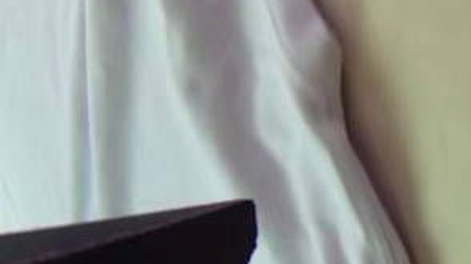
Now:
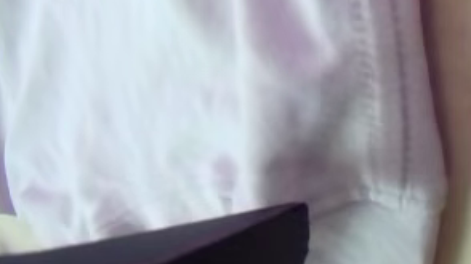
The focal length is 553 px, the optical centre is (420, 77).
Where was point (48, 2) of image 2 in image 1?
hidden
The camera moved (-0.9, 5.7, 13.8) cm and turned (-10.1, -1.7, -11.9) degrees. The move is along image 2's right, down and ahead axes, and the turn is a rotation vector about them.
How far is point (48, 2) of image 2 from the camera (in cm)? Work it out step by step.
Same point in image 1: hidden, so can't triangulate
Depth: about 19.0 cm
